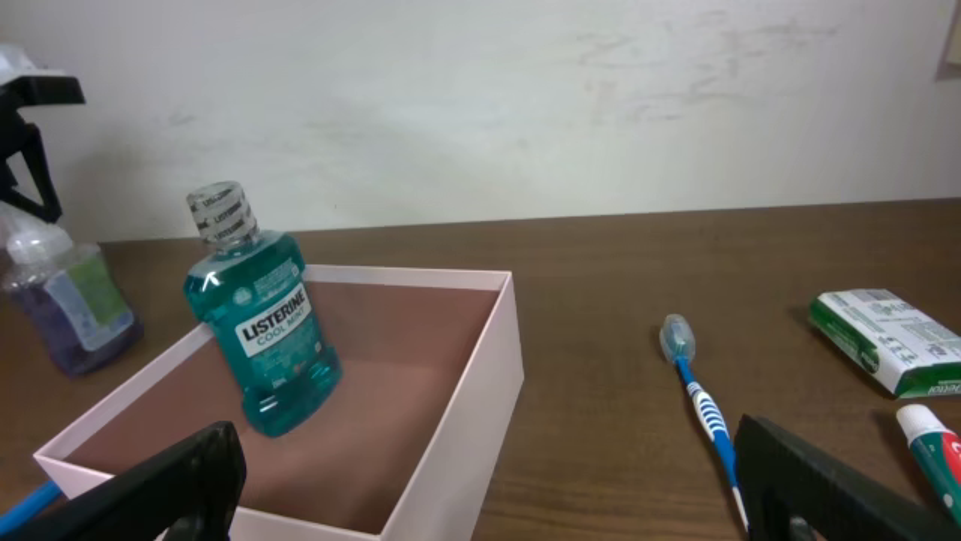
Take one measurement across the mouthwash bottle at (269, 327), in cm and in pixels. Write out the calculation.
Physical size: about 17.3 cm
Endpoints: (201, 189), (312, 413)
Size in the image = sqrt((312 - 201)^2 + (413 - 189)^2) = 250 px
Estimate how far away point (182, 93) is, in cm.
63.8
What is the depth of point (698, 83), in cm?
51.9
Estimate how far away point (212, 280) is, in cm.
28.7
